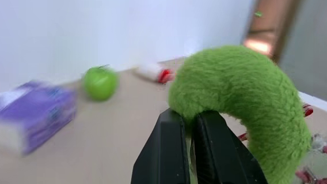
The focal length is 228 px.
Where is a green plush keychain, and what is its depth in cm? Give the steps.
Location: (246, 101)
Endpoints: (189, 57), (304, 156)
Size in the image = sqrt((304 - 189)^2 + (156 - 57)^2) = 152 px
True size ≈ 5.8 cm
Depth = focal length * true size / size in the image = 228 * 5.8 / 152 = 8.7 cm
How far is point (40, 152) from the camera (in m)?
0.349
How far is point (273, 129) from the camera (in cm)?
8.6
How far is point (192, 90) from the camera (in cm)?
8.4
